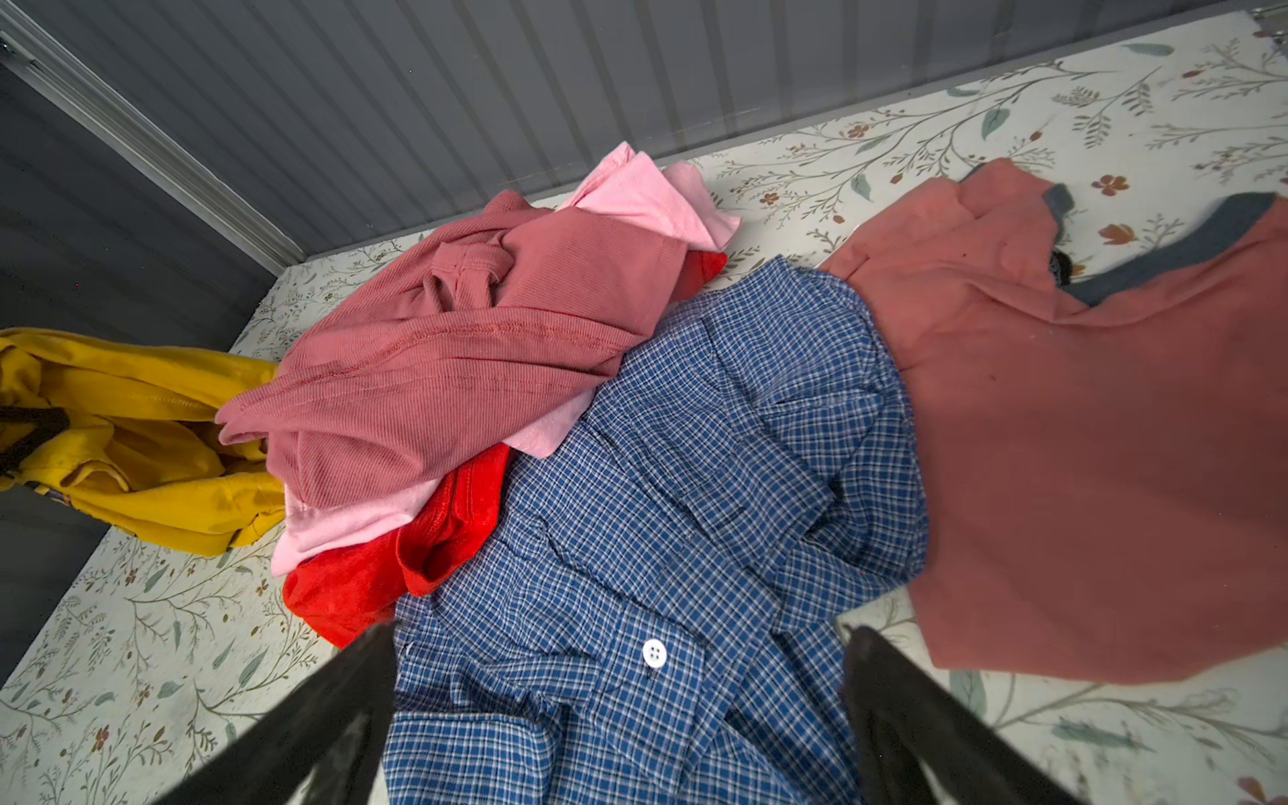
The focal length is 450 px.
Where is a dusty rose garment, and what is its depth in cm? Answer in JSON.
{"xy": [426, 370], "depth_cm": 26.4}
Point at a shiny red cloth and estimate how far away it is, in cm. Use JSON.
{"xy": [342, 591], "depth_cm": 27.6}
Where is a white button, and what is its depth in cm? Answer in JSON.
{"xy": [655, 652], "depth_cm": 22.9}
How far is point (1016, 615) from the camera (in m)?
0.193
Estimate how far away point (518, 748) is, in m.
0.226
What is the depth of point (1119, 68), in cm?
32.0
